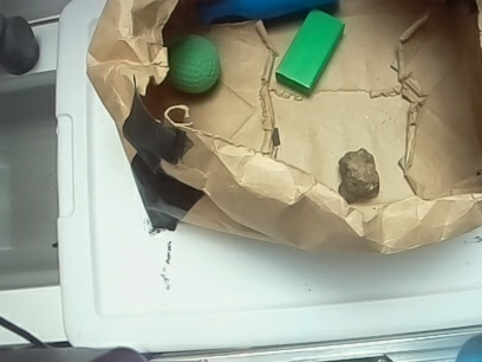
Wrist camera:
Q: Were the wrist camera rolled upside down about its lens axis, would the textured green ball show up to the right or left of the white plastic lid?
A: right
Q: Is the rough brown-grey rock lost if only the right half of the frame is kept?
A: no
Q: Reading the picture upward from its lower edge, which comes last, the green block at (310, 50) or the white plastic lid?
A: the green block
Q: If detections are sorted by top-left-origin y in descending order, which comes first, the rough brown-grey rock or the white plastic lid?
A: the white plastic lid
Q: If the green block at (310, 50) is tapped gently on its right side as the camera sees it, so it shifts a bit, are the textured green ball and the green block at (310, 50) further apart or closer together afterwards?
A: closer together
